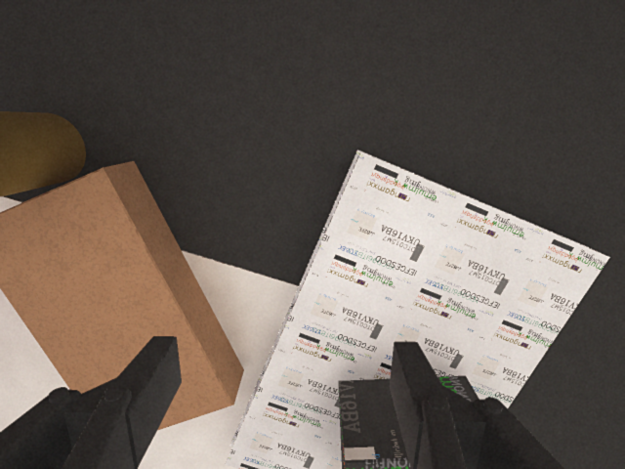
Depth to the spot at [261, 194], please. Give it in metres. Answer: 0.210 metres
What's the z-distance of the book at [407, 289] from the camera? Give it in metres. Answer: 0.207 metres
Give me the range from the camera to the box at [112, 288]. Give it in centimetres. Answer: 19.0 centimetres
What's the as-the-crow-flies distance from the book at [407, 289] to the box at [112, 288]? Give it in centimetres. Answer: 15.4 centimetres
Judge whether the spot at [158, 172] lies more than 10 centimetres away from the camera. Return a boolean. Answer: true
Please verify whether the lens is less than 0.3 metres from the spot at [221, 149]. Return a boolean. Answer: true
